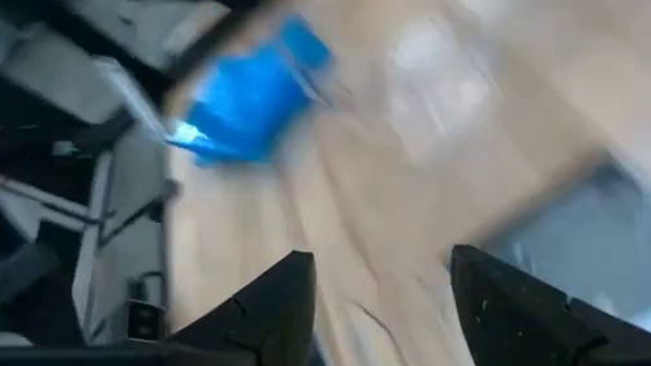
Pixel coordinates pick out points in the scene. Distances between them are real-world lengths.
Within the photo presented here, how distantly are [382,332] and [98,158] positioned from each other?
26.75 inches

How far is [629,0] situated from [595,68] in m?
0.06

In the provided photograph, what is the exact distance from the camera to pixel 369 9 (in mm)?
485

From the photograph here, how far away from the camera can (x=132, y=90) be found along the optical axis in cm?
65.4

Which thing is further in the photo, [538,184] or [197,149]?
[197,149]

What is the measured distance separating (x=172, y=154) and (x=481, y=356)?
1.935 feet

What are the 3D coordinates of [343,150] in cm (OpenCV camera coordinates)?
(1.7, -3.1, 40.6)

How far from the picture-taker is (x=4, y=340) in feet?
0.99

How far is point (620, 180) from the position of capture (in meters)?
0.25

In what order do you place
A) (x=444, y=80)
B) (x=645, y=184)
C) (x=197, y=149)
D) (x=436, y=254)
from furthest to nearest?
(x=197, y=149) → (x=444, y=80) → (x=436, y=254) → (x=645, y=184)

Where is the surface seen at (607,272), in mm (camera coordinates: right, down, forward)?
(160, 51, 229)

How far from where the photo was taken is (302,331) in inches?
3.35

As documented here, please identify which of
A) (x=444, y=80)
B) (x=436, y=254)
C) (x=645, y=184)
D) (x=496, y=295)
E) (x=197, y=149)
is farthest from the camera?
(x=197, y=149)

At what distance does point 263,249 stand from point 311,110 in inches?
6.30

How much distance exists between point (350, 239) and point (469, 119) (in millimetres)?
137

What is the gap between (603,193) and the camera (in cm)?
24.9

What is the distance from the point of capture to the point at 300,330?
8.4 centimetres

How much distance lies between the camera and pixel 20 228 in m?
0.34

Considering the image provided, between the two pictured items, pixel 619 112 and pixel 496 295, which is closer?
pixel 496 295

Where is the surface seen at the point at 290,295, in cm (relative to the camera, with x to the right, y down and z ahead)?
(-0.6, 2.0, 7.6)

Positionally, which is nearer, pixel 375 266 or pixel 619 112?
pixel 619 112

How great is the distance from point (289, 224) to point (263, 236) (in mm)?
34

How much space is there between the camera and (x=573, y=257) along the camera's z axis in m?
0.24
